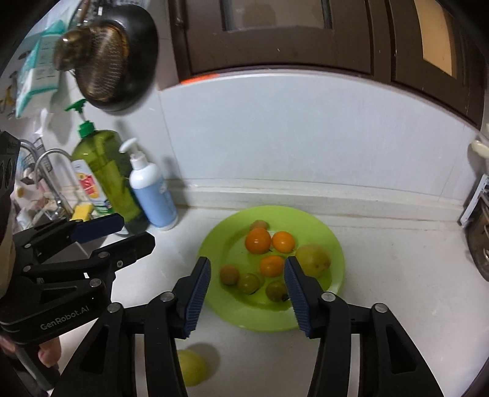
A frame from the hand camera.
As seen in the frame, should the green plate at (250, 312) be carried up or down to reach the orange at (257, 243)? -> up
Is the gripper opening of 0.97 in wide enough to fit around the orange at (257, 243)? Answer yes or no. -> No
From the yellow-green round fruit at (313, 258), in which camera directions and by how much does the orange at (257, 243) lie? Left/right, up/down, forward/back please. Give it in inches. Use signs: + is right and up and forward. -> (-2.7, +0.5, +1.8)
